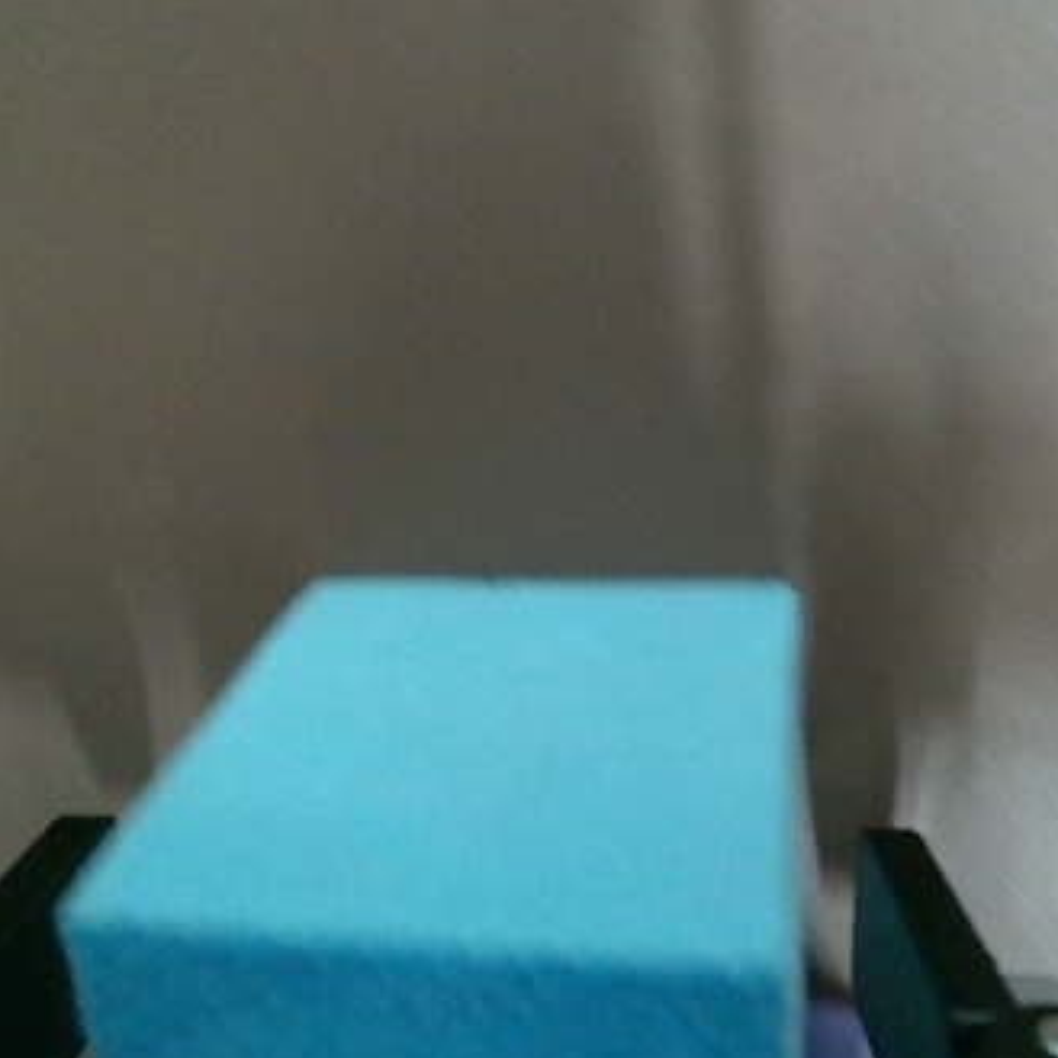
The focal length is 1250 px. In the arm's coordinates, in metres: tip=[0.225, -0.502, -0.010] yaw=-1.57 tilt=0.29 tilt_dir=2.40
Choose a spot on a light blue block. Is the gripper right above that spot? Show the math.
Light blue block: pixel (448, 914)
Going straight down, the gripper lands at: (491, 893)
Offset right in the image ≈ 0.015 m (measured in the arm's xy plane; from this camera angle, the point appears left of the landing spot)
Offset up in the image ≈ 0.046 m
Image right, in the arm's axes = (cos(yaw), sin(yaw)) = (cos(-1.57), sin(-1.57)) = (0.001, -1.000)
Image up, in the arm's axes = (-sin(yaw), cos(yaw)) = (1.000, 0.001)
Move = offset right * image right + offset up * image up = 0.015 * (0.001, -1.000) + 0.046 * (1.000, 0.001) = (0.046, -0.015) m
New position = tip + move = (0.225, -0.502) + (0.046, -0.015) = (0.271, -0.517) m
Distance to move = sqrt(0.046^2 + (-0.015)^2) = 0.048 m
Lined up (within 0.02 m)? 0.048 >= 0.02, so no
